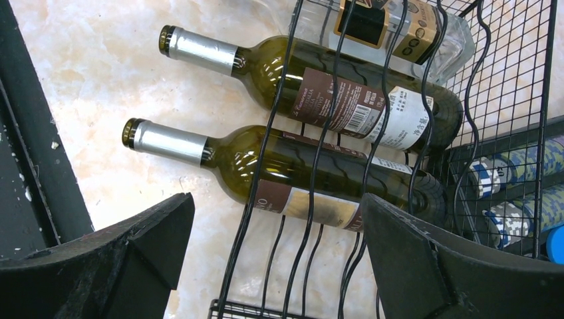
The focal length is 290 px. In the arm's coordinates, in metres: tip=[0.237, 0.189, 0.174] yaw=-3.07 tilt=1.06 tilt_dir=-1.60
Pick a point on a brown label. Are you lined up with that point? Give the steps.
Brown label: pixel (359, 106)
Going straight down, the gripper lands at: (256, 206)
Gap right in the picture: about 0.089 m
Gap up in the picture: about 0.089 m
Picture right, in the arm's axes = (cos(yaw), sin(yaw)) = (cos(-3.07), sin(-3.07)) = (-0.997, -0.072)
Picture up, in the arm's axes = (-sin(yaw), cos(yaw)) = (0.072, -0.997)
Move = gap right * picture right + gap up * picture up = 0.089 * (-0.997, -0.072) + 0.089 * (0.072, -0.997) = (-0.082, -0.095) m
Target = tip + move = (0.237, 0.189) + (-0.082, -0.095) = (0.155, 0.094) m
Distance to move = sqrt((-0.082)^2 + (-0.095)^2) = 0.125 m
Lined up (within 0.02 m)? 0.125 >= 0.02, so no
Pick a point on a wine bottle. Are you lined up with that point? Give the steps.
Wine bottle: pixel (226, 155)
Going straight down, the gripper lands at: (256, 206)
Gap right in the picture: about -0.026 m
Gap up in the picture: about 0.042 m
Picture right, in the arm's axes = (cos(yaw), sin(yaw)) = (cos(-3.07), sin(-3.07)) = (-0.997, -0.072)
Picture up, in the arm's axes = (-sin(yaw), cos(yaw)) = (0.072, -0.997)
Move = gap right * picture right + gap up * picture up = -0.026 * (-0.997, -0.072) + 0.042 * (0.072, -0.997) = (0.029, -0.040) m
Target = tip + move = (0.237, 0.189) + (0.029, -0.040) = (0.266, 0.149) m
Distance to move = sqrt(0.029^2 + (-0.040)^2) = 0.049 m
Lined up (within 0.02 m)? 0.049 >= 0.02, so no
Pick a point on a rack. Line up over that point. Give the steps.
Rack: pixel (500, 26)
Going straight down, the gripper lands at: (256, 206)
Gap right in the picture: about 0.322 m
Gap up in the picture: about 0.239 m
Picture right, in the arm's axes = (cos(yaw), sin(yaw)) = (cos(-3.07), sin(-3.07)) = (-0.997, -0.072)
Picture up, in the arm's axes = (-sin(yaw), cos(yaw)) = (0.072, -0.997)
Move = gap right * picture right + gap up * picture up = 0.322 * (-0.997, -0.072) + 0.239 * (0.072, -0.997) = (-0.304, -0.261) m
Target = tip + move = (0.237, 0.189) + (-0.304, -0.261) = (-0.067, -0.072) m
Distance to move = sqrt((-0.304)^2 + (-0.261)^2) = 0.401 m
Lined up to begin with (within 0.02 m)? 0.401 >= 0.02, so no
